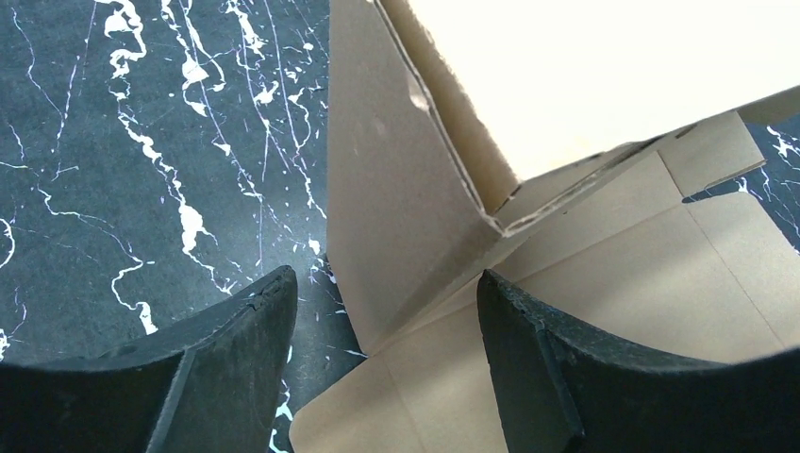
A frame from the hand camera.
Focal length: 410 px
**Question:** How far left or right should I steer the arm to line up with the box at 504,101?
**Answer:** right by 19 mm

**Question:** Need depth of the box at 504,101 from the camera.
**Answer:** 61 mm

